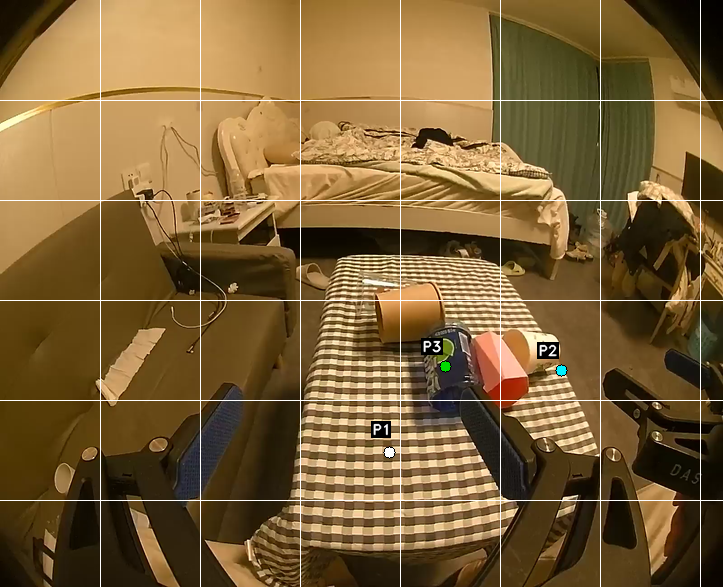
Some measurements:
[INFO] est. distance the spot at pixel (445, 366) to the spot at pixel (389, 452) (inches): 4.6
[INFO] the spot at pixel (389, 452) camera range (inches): 11.0
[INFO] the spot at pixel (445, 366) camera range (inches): 12.0
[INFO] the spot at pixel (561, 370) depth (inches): 13.6
